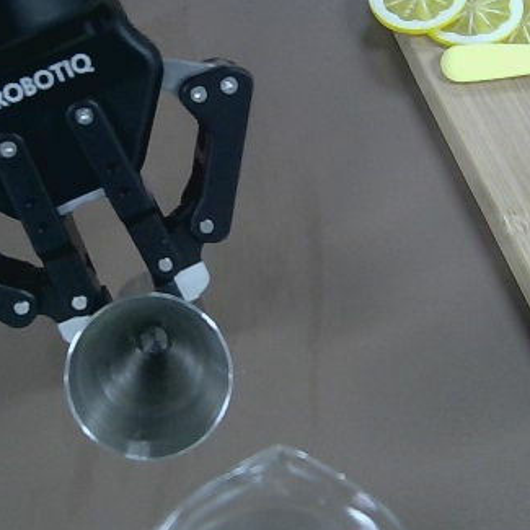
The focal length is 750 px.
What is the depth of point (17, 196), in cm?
23.4
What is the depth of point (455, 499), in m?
0.36
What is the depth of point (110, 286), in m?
0.42
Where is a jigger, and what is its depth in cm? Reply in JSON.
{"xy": [147, 380], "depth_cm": 24.6}
